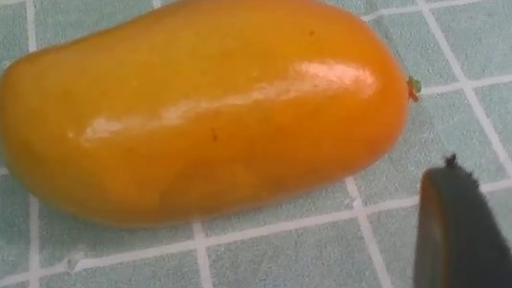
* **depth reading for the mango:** 226 millimetres
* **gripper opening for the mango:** 62 millimetres
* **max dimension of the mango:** 112 millimetres
